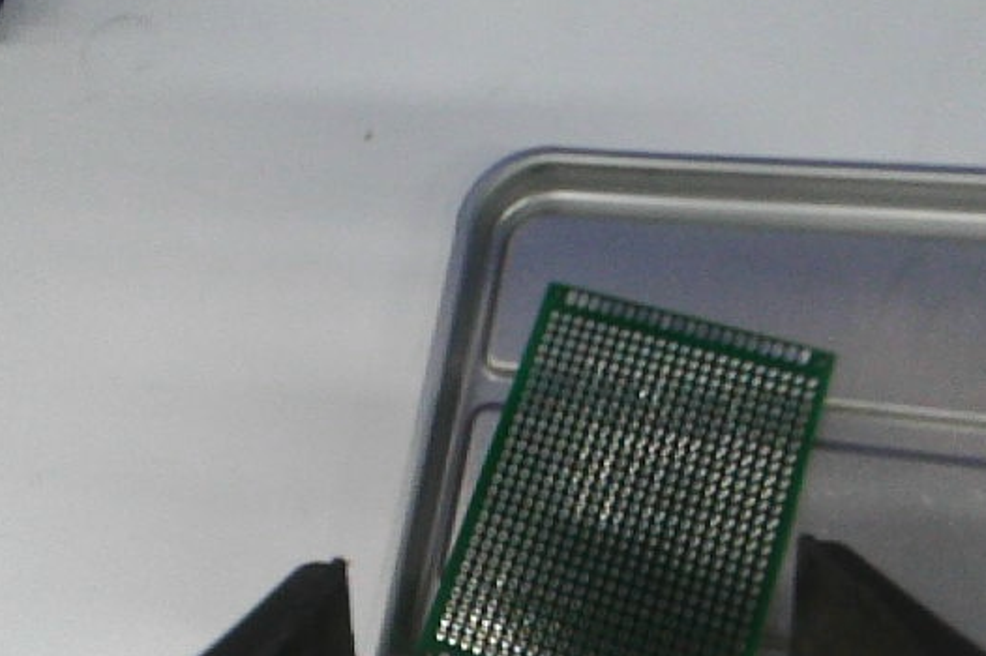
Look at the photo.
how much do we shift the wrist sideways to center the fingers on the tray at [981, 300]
right by 3 inches
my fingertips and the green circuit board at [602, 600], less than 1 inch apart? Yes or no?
no
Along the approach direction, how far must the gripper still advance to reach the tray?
3 inches
